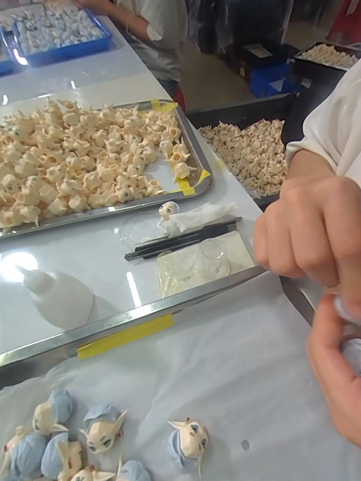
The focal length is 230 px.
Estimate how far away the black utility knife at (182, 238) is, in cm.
27.3
